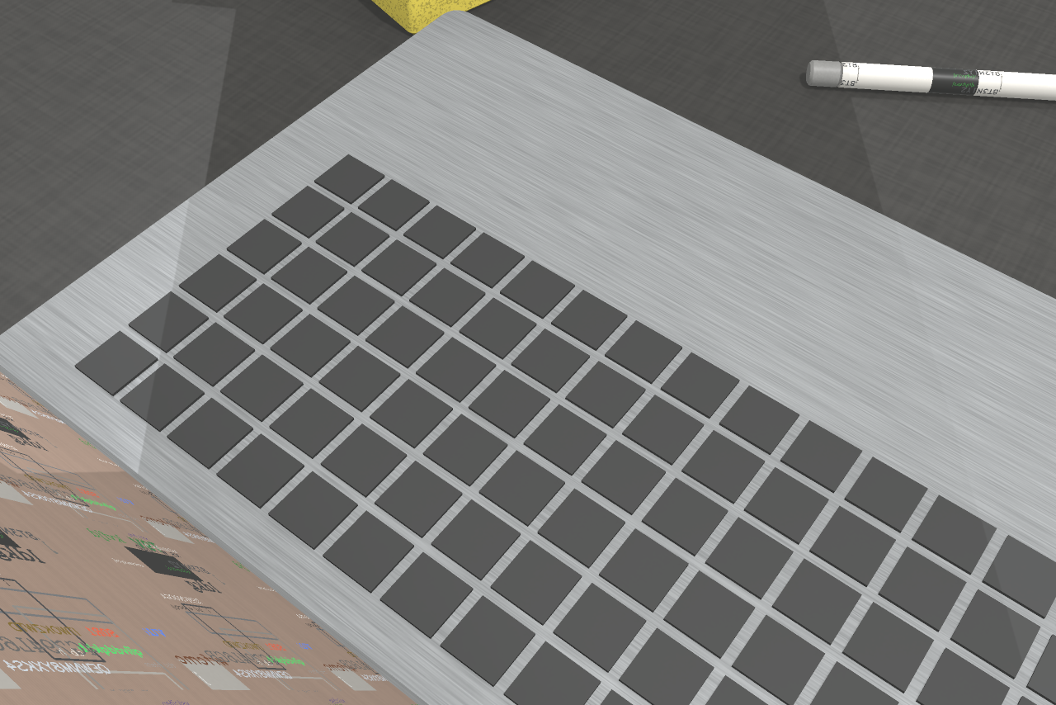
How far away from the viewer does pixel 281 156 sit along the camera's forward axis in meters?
0.361

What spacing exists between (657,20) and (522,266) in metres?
0.152

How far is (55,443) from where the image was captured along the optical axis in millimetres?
256

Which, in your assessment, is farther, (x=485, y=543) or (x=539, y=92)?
(x=539, y=92)

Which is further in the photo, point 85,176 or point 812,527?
point 85,176

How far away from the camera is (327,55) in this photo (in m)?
0.413

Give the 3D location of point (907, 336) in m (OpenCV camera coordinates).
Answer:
(0.111, -0.005, 0.320)

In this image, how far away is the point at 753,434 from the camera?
0.973 feet

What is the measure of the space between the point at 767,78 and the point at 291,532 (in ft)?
0.817

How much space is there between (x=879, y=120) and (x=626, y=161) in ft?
0.337

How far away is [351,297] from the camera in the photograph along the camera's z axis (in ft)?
1.061

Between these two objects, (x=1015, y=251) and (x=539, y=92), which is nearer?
(x=1015, y=251)

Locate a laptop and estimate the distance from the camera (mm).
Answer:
[526, 425], 298 mm

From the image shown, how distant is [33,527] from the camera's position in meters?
0.186

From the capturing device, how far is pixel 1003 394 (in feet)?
1.010

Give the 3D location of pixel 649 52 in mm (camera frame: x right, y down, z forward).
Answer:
(46, -114, 418)

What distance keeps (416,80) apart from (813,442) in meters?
0.190

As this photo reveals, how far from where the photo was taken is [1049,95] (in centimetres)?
40.1
